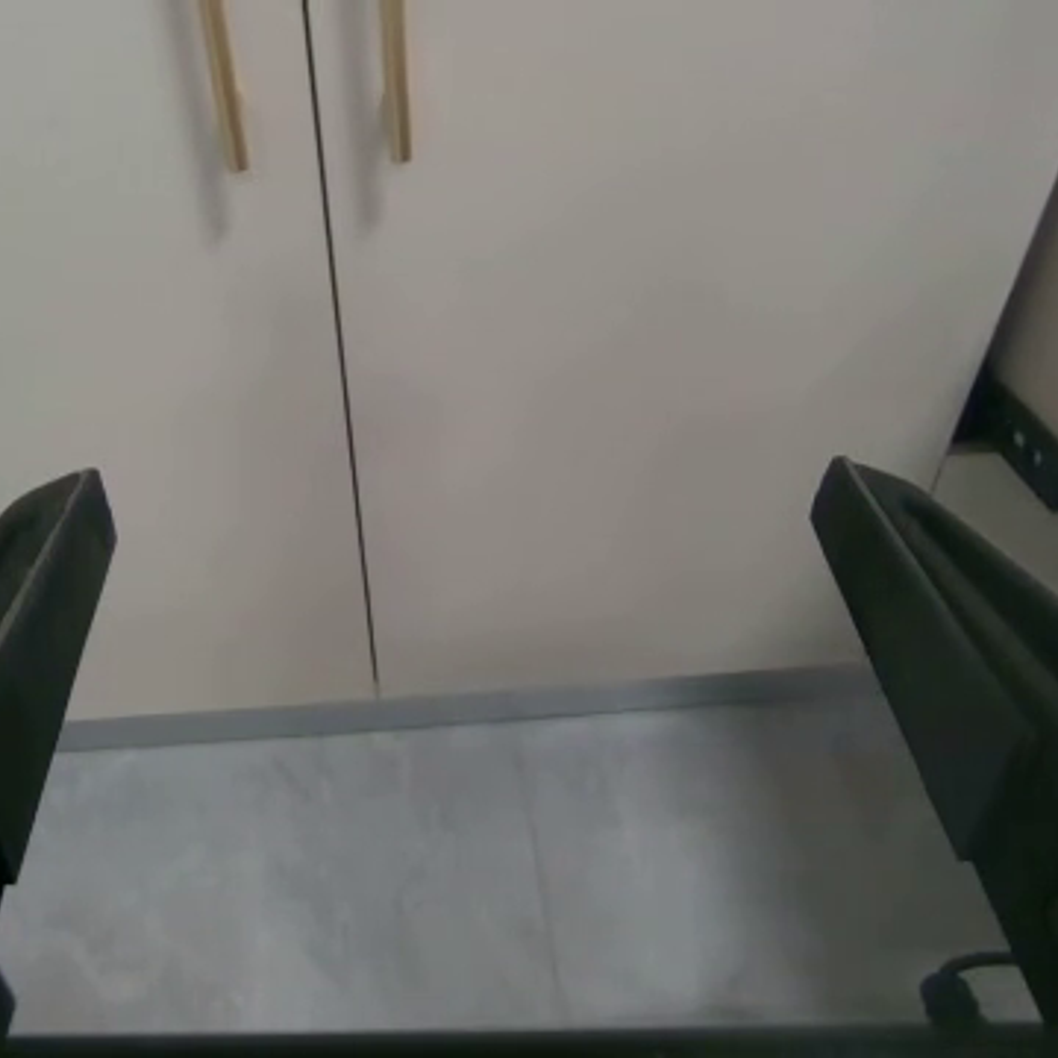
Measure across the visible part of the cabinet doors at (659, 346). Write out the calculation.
Real span: about 40.0 cm
Endpoints: (345, 346), (983, 346)
Span in the image = 983 - 345 = 638 px
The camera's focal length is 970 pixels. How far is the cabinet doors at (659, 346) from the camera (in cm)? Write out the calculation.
Depth = focal length * real span / span in the image = 970 * 40.0 / 638 = 60.8 cm
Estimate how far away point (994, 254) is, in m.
0.561
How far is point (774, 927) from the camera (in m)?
0.751
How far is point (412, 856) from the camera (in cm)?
80.1
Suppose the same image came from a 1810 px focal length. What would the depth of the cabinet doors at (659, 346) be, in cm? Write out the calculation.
Depth = focal length * real span / span in the image = 1810 * 40.0 / 638 = 113.5 cm
